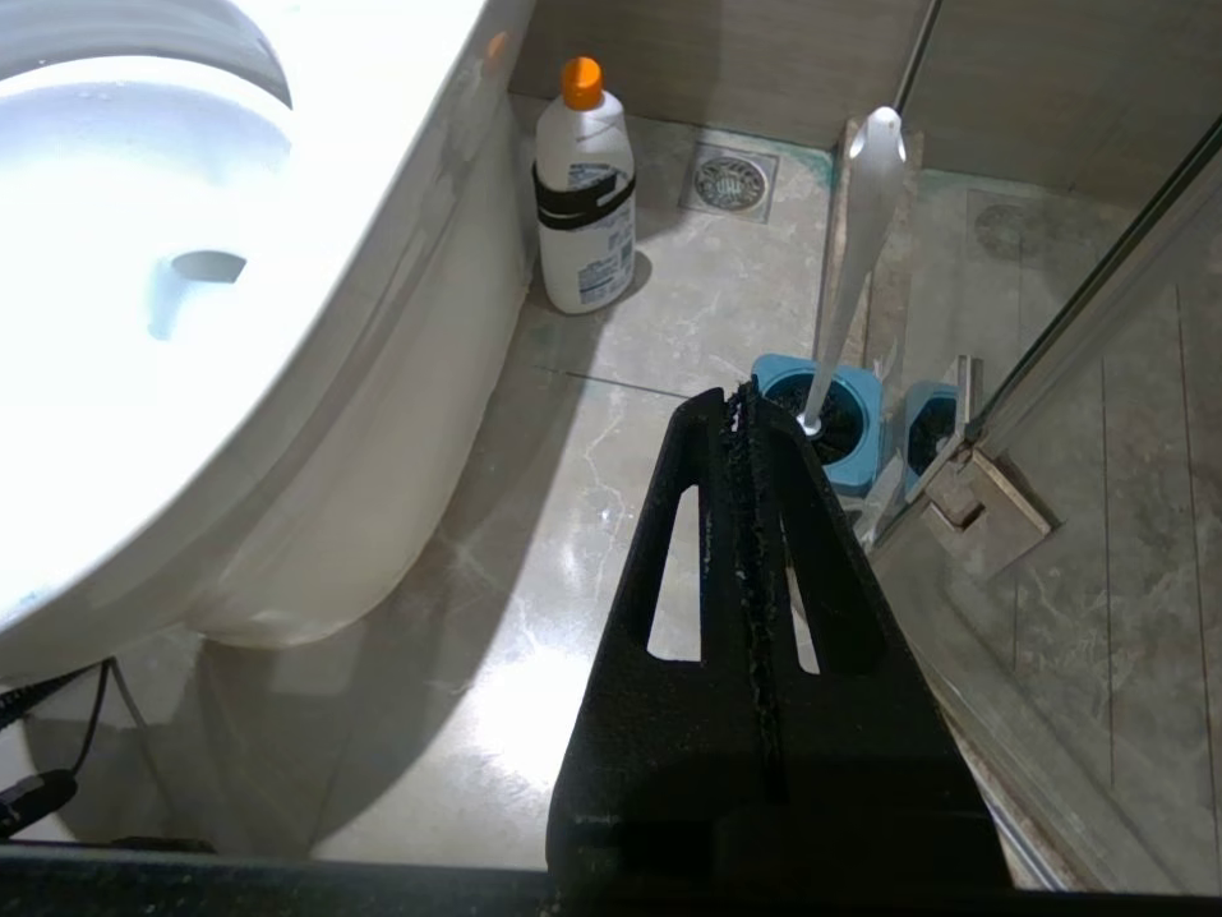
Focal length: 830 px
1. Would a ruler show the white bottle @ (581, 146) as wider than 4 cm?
Yes
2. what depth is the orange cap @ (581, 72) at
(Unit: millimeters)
607 mm from the camera.
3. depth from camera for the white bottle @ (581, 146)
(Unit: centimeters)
Approximately 63.4 cm.
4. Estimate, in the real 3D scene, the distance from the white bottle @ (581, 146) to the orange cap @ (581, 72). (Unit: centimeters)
Straight line: 5.2 cm.
